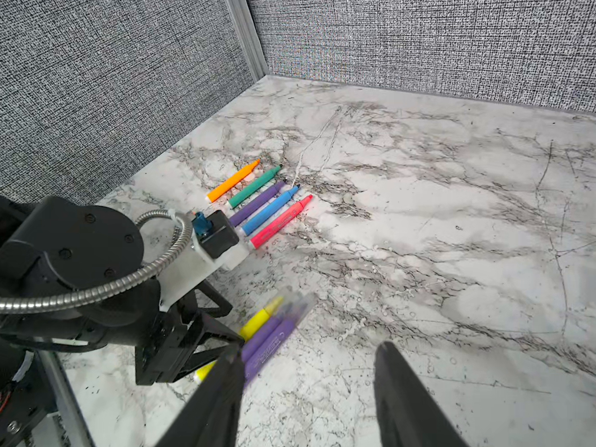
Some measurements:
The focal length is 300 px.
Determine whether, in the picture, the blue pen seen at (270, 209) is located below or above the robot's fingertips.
above
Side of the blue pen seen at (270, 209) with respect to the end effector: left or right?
left
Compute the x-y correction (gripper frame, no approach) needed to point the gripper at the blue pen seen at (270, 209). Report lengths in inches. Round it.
left: 3, then down: 6
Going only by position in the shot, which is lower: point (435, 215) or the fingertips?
the fingertips
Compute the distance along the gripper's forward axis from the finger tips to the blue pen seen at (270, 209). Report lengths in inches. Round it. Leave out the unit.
14
